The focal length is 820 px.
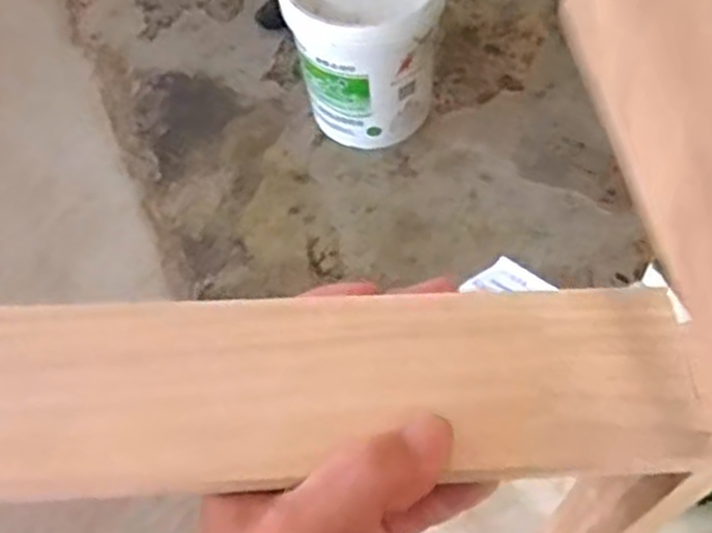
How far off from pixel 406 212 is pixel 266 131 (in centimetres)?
34.1

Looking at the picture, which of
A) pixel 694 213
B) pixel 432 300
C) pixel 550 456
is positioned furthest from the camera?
pixel 432 300

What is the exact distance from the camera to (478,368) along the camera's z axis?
0.263 m

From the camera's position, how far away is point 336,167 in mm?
1618

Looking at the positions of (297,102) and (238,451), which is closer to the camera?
(238,451)

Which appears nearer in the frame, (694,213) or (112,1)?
(694,213)

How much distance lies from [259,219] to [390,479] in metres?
1.365

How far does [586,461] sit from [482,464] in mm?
32

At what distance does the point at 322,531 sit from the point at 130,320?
0.093m

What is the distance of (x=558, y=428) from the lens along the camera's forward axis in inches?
9.92

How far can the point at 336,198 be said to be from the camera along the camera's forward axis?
158.3 centimetres

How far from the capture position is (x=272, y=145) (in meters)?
1.645

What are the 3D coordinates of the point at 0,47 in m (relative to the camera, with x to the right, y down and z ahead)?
(-0.765, -0.474, 1.824)

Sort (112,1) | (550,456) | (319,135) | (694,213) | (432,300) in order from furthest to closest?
1. (112,1)
2. (319,135)
3. (432,300)
4. (550,456)
5. (694,213)

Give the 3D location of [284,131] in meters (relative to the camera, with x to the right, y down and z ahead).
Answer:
(-0.143, -0.272, 1.670)

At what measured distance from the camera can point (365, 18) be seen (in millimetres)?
1417

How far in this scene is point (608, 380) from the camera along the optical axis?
10.17 inches

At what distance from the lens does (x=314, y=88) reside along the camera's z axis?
1.555m

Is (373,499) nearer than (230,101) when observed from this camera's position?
Yes

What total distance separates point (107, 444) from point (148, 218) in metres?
1.398

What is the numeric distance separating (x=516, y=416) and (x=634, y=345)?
0.047m

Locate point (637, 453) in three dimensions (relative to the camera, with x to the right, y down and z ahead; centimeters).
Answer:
(8.7, 5.8, 24.8)

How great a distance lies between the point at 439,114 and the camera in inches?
66.34
